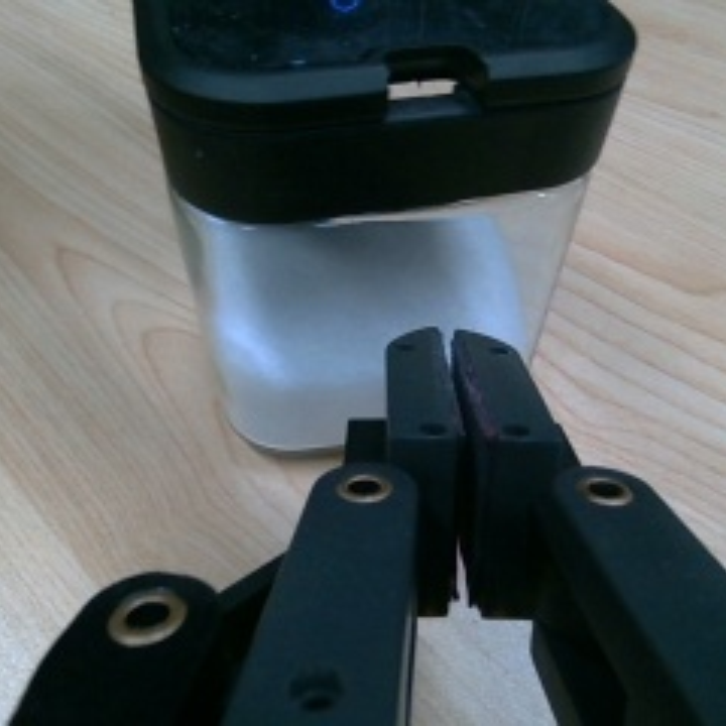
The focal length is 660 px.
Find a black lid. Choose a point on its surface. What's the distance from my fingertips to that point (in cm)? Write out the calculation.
Where the fingertips would meet: pixel (444, 401), depth ≈ 11.2 cm
Black lid: pixel (270, 71), depth ≈ 8.4 cm
Forward = object depth − fingertip depth = 8.4 − 11.2 = -2.8 cm
Right of the fingertips ≈ -2.4 cm
Down from the fingertips ≈ -4.4 cm
Distance = √(forward² + right² + down²) = √((-2.8)² + (-2.4)² + (-4.4)²) = 5.7 cm
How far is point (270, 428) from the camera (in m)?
0.14
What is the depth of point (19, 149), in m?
0.22
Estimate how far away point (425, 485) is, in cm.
7.9
